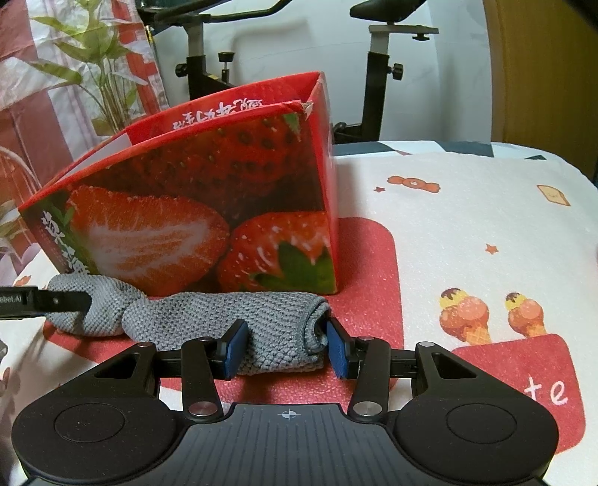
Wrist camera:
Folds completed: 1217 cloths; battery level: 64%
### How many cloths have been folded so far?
So far, 1217 cloths have been folded.

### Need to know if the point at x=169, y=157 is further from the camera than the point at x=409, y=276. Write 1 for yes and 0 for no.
0

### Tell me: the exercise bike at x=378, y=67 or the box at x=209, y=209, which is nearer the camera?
The nearer one is the box.

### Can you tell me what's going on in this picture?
A black gripper with blue-tipped fingers is at the end of a rolled grey cloth on a patterned tablecloth, with a red box showing strawberries behind it and an exercise bike in the background.

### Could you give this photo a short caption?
A robot gripper closes in on a rolled grey cloth beside a strawberry-printed box.

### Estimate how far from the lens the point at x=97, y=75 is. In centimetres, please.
It's about 46.2 cm away.

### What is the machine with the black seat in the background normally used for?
Indoor cycling exercise

